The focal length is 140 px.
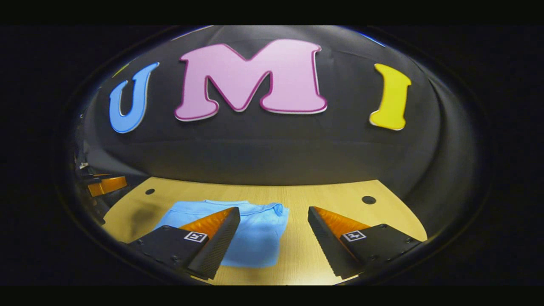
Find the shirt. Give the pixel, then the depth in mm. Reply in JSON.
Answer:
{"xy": [259, 233], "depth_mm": 286}

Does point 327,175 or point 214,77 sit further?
point 327,175

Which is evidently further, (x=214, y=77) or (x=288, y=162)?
(x=288, y=162)

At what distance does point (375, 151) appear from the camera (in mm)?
400

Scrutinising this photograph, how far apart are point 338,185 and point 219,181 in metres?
0.476

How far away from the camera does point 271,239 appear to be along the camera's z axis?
0.881 feet

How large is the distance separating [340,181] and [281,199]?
250mm

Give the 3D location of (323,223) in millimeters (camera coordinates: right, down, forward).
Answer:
(48, 71, 106)

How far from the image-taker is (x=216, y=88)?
11.22 inches

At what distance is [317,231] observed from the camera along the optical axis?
0.111 meters

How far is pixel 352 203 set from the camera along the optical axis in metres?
0.387

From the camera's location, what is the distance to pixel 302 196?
1.489ft

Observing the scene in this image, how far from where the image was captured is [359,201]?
15.29 inches

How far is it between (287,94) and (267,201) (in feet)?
1.212

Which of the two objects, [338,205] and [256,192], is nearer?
[338,205]

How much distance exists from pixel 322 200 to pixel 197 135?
471mm

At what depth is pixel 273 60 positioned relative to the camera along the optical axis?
9.99 inches

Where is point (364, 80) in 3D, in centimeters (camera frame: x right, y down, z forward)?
(26.7, -25.1, 26.3)
